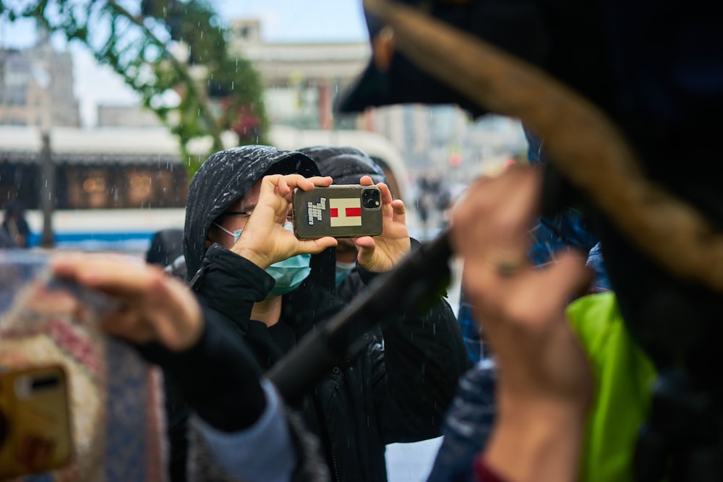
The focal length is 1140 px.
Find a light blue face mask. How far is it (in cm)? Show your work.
Position in the image: (283, 267)
Endpoints: (216, 223), (301, 282)
Apparent span = sqrt((301 - 216)^2 + (282 - 223)^2) = 103 px
Real span ≈ 18.2 cm
Depth = focal length * real span / apparent span = 1140 * 18.2 / 103 = 201.4 cm
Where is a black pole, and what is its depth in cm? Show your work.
Position in the image: (364, 318)
Endpoints: (277, 389), (450, 247)
Apparent span = sqrt((450 - 277)^2 + (389 - 247)^2) = 224 px
Real span ≈ 24.9 cm
Depth = focal length * real span / apparent span = 1140 * 24.9 / 224 = 126.7 cm
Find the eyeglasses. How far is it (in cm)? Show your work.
Position in the image: (251, 212)
Endpoints: (221, 212), (293, 216)
Apparent span = sqrt((293 - 221)^2 + (216 - 212)^2) = 72 px
Real span ≈ 12.4 cm
Depth = focal length * real span / apparent span = 1140 * 12.4 / 72 = 196.3 cm
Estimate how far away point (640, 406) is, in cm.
124.1
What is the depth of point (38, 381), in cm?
123.3
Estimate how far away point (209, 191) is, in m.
2.033
